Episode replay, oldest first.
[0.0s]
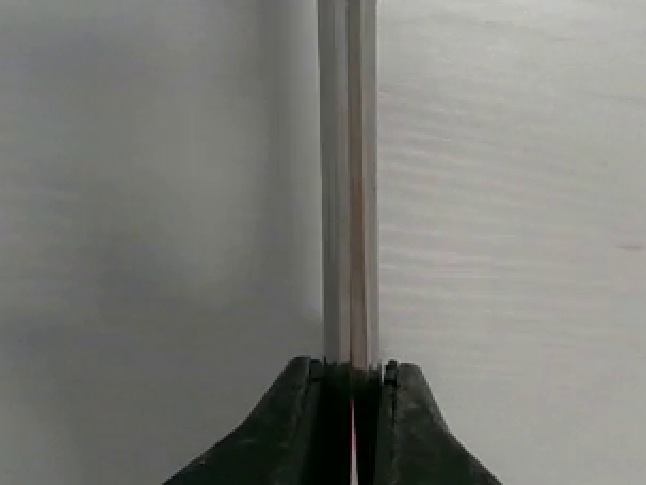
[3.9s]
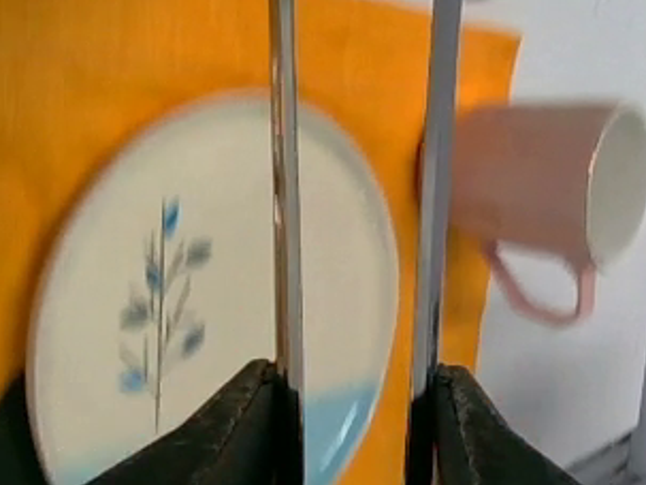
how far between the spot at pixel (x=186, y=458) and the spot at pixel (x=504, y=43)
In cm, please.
44.5 centimeters.
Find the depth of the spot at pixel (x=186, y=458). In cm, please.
9.8 centimeters.
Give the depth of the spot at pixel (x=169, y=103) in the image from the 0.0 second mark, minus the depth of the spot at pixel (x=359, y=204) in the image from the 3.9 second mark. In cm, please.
-27.3 centimeters.
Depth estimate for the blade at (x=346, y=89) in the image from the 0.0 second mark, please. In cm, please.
15.1 centimeters.
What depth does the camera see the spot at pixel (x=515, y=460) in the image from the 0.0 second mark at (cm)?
18.3 centimeters.
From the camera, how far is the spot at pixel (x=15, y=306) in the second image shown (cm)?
30.3 centimeters.
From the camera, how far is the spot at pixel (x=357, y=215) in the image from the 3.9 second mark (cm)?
42.2 centimeters.
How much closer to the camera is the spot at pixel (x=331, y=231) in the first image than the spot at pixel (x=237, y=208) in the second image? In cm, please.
20.5 centimeters.
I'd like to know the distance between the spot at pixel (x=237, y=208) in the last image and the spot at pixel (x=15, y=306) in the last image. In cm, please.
10.2 centimeters.
